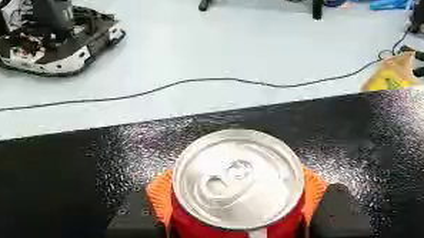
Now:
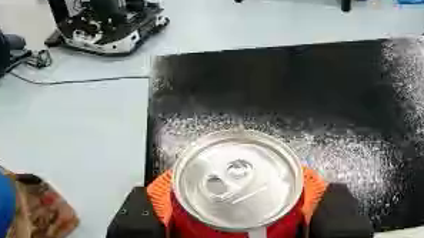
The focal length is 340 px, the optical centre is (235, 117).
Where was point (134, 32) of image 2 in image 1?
[83, 48]
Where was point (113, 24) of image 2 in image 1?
[57, 40]
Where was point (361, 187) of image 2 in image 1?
out of view
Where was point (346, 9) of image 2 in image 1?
[317, 16]
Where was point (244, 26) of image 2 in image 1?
[210, 37]
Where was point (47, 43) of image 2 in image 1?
out of view
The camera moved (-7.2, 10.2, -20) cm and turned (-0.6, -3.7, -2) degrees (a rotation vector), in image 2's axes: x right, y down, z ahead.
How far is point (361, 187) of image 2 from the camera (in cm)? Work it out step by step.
In image 1: out of view, so can't triangulate
Depth by eye ≈ 32.5 cm
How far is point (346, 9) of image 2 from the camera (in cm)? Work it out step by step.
In image 1: (317, 16)
Lens distortion: small
Without the rotation = (317, 16) rotated by (0.6, 3.7, 2) degrees = (345, 14)
Parallax in y = 14 − 9 = 5 px, too small to triangulate
Depth by eye ≈ 269.8 cm
